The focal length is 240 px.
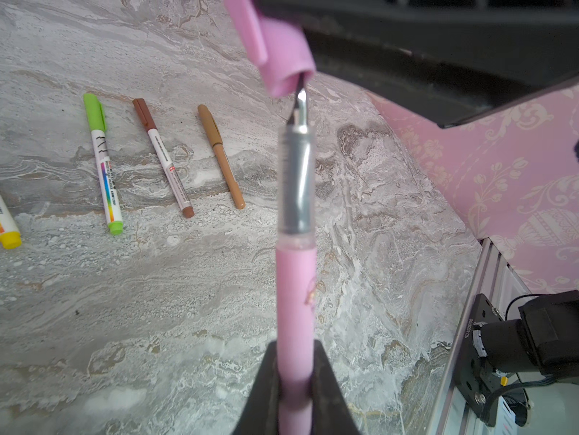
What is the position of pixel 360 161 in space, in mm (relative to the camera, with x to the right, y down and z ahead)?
(136, -99, 458)

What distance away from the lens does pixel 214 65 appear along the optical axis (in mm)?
375

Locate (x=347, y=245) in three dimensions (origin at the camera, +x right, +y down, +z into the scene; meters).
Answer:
(0.082, 0.036, 0.342)

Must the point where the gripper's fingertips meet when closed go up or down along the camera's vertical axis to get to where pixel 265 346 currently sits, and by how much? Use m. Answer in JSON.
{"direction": "down", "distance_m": 0.063}

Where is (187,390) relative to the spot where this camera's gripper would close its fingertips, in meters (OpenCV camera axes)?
(-0.079, 0.073, 0.095)

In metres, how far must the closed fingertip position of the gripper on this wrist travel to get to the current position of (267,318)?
0.156

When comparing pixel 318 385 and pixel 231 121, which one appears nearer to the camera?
pixel 318 385

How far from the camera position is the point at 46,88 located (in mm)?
239

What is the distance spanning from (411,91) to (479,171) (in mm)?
641

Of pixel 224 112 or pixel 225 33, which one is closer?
pixel 224 112

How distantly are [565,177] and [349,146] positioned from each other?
0.444 meters

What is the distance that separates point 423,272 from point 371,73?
1.340 ft

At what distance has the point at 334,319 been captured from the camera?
0.280 metres

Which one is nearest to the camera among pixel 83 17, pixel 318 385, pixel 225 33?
pixel 318 385

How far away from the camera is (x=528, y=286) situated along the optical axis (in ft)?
1.882

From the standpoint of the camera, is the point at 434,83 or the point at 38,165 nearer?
the point at 434,83

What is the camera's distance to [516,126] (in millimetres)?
494

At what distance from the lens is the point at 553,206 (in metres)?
0.498

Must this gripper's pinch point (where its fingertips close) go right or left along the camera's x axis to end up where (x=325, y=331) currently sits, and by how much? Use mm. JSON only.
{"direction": "right", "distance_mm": 38}

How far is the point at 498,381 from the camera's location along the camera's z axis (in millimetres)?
350

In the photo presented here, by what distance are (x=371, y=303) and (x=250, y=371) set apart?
0.174 m

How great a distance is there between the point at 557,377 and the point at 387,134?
1.544 feet

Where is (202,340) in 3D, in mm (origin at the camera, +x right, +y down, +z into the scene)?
(-72, 96, 209)

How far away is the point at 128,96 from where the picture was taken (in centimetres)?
27.9

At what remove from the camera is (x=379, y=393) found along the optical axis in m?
0.266

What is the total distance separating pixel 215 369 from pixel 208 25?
1.566ft

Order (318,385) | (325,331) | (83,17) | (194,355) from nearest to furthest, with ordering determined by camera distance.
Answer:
1. (318,385)
2. (194,355)
3. (325,331)
4. (83,17)
